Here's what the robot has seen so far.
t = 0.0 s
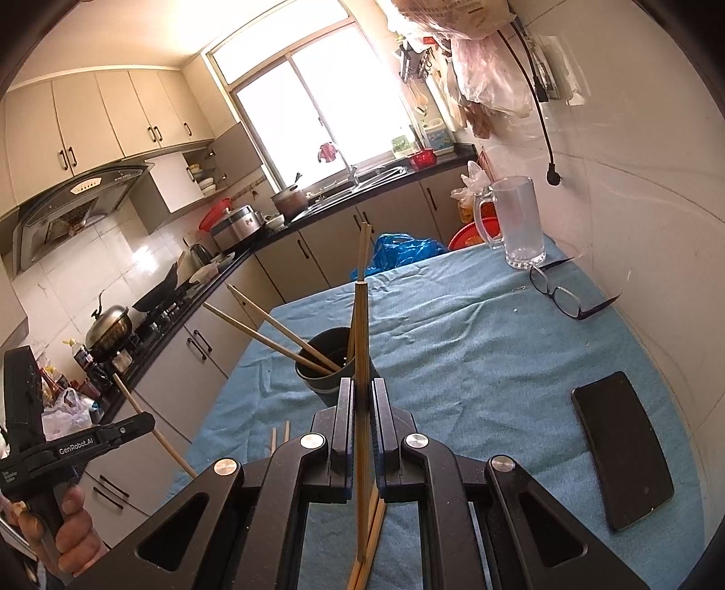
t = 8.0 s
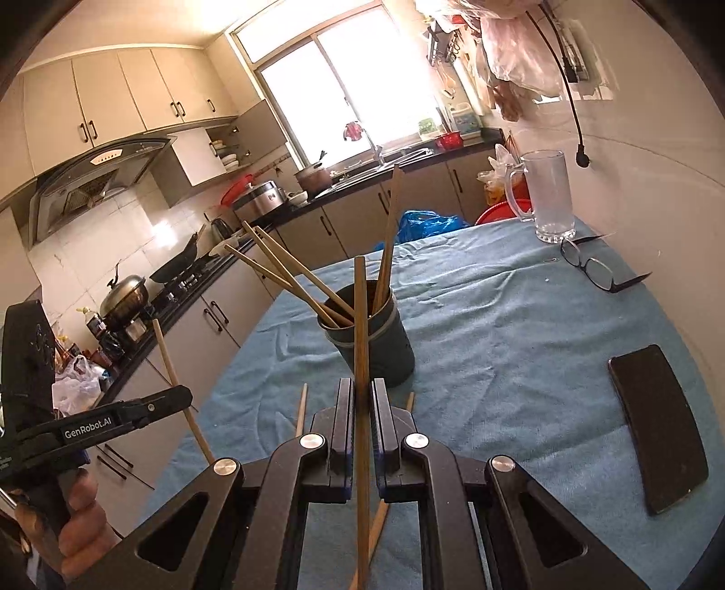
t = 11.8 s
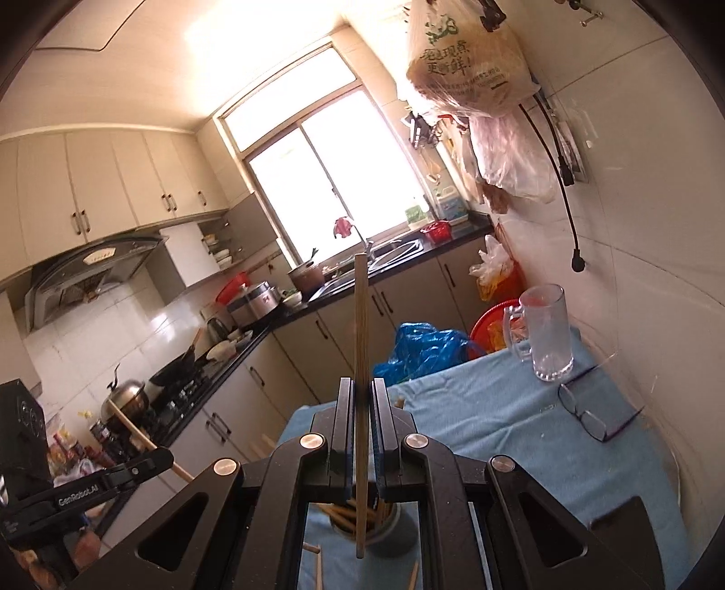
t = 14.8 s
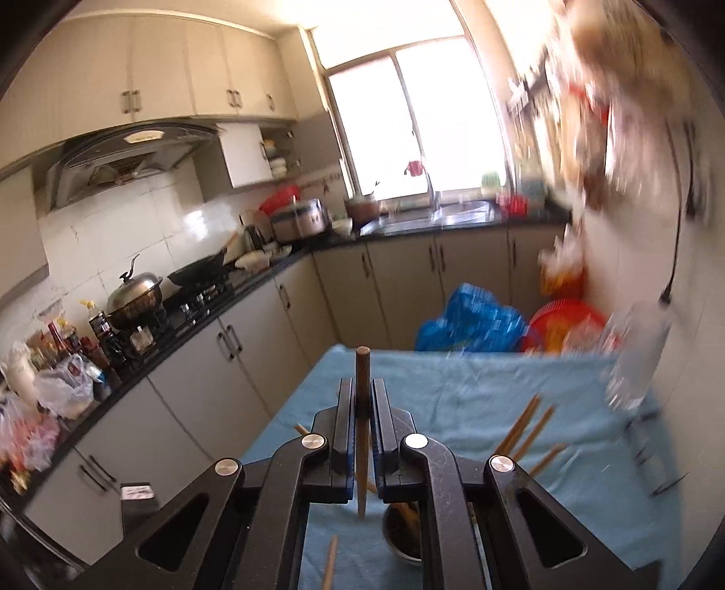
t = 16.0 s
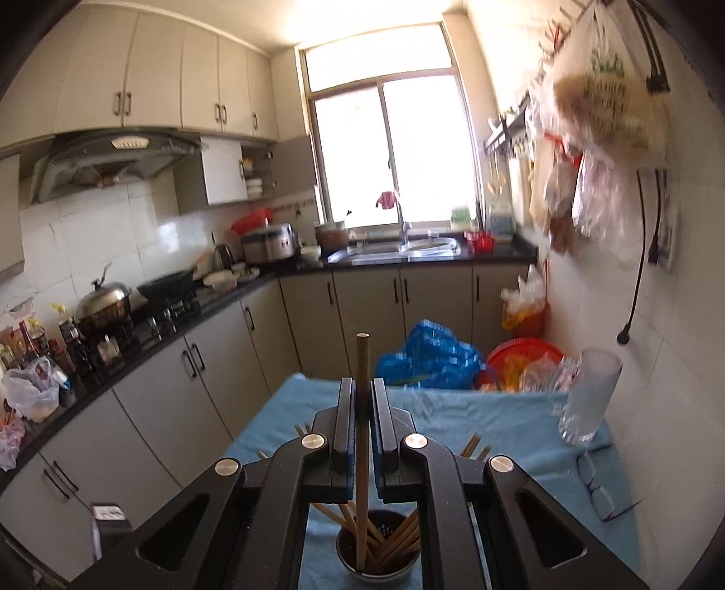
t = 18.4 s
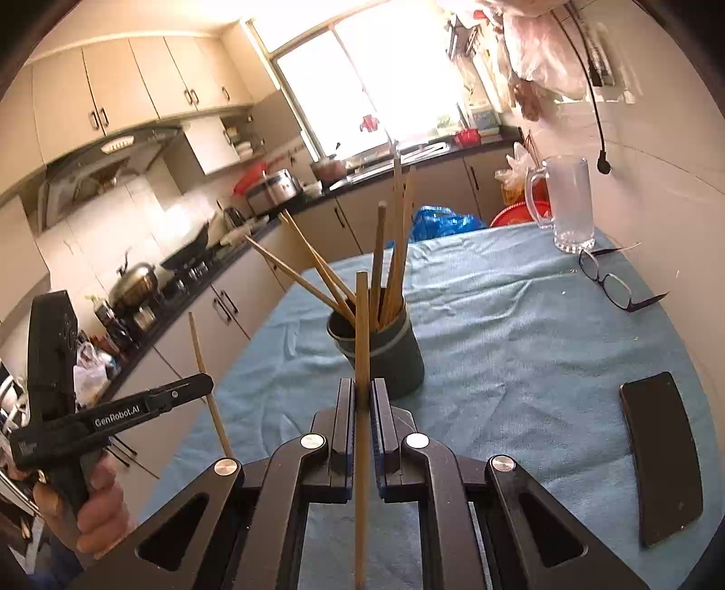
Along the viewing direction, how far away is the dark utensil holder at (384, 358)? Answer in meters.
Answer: It's 0.26 m away.
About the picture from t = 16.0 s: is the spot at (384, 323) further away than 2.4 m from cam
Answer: no
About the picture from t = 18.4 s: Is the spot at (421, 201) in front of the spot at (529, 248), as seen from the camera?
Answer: no
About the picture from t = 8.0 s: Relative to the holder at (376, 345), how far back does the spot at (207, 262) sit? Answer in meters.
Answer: About 1.24 m.
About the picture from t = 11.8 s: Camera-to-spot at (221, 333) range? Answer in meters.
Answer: It's 1.80 m away.
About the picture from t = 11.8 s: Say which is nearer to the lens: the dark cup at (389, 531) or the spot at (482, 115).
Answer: Going with the dark cup at (389, 531).
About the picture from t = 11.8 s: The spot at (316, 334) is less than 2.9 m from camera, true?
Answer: yes
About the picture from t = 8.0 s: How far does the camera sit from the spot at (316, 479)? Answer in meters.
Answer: Around 0.07 m.
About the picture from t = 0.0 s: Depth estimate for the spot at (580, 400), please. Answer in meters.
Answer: About 0.20 m from the camera.
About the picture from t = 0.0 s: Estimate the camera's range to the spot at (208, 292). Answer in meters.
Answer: Depth: 1.25 m.
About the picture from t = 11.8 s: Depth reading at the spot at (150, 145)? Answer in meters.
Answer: The camera is 1.27 m from the spot at (150, 145).
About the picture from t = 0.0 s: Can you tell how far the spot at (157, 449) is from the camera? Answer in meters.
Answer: 0.76 m from the camera.
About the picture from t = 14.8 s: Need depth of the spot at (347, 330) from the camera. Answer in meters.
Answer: The spot at (347, 330) sits about 1.83 m away.
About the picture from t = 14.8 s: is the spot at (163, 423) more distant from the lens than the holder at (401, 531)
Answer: yes
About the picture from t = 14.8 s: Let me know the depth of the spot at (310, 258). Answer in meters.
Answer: It's about 1.61 m away.
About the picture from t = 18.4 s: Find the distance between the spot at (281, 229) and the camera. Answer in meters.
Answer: That's 1.58 m.
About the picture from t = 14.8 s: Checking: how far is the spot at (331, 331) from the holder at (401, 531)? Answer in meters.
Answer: 1.65 m or so.
